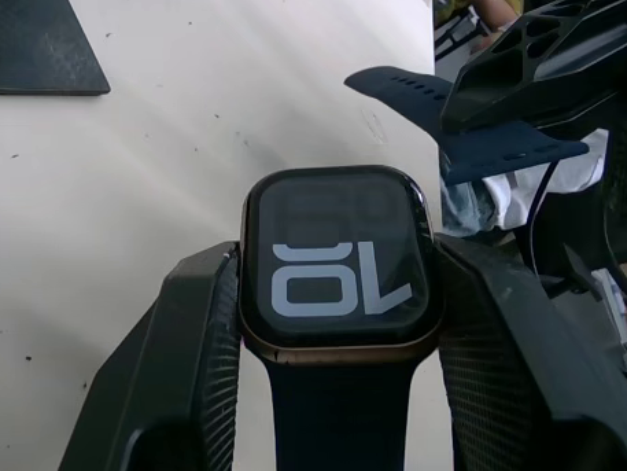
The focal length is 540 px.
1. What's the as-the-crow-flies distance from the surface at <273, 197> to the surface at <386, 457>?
Somewhere around 5.0 cm.
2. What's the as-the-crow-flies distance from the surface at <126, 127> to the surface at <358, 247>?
Somewhere around 9.9 cm.
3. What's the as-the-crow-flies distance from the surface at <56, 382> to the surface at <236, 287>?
Somewhere around 5.2 cm.
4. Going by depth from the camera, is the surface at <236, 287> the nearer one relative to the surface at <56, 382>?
yes
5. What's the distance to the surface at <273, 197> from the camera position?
Around 10.2 cm.
